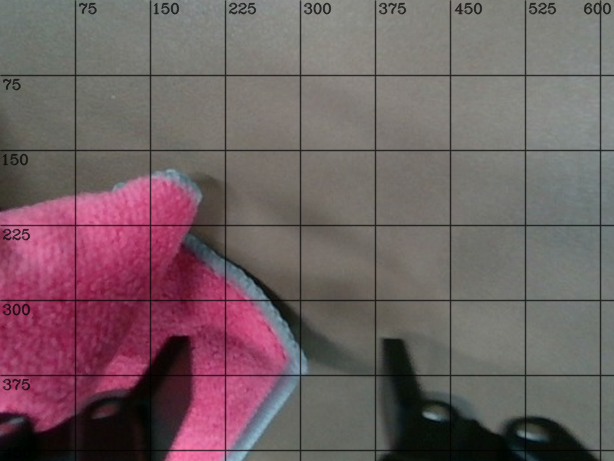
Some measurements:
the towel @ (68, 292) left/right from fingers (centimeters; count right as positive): -5.2
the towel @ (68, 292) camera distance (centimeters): 12.4
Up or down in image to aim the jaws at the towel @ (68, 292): up
